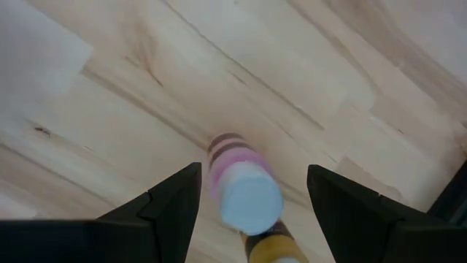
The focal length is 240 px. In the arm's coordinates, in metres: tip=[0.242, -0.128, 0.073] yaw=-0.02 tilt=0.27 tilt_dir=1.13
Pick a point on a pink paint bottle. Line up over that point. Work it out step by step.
Pink paint bottle: at (244, 191)
Spot straight below the gripper: (242, 153)
Offset right in the picture ~ -0.004 m
Offset up in the picture ~ -0.012 m
Picture right, in the arm's axes = (cos(yaw), sin(yaw)) = (cos(-0.02), sin(-0.02)) = (1.000, -0.020)
Picture up, in the arm's axes = (-sin(yaw), cos(yaw)) = (0.020, 1.000)
Move = offset right * picture right + offset up * picture up = -0.004 * (1.000, -0.020) + (-0.012) * (0.020, 1.000) = (-0.004, -0.012) m
Goal = tip + move = (0.242, -0.128) + (-0.004, -0.012) = (0.238, -0.140) m
Distance to move = sqrt((-0.004)**2 + (-0.012)**2) = 0.013 m
Lined up before the move (within 0.02 m)? 0.013 < 0.02, so yes
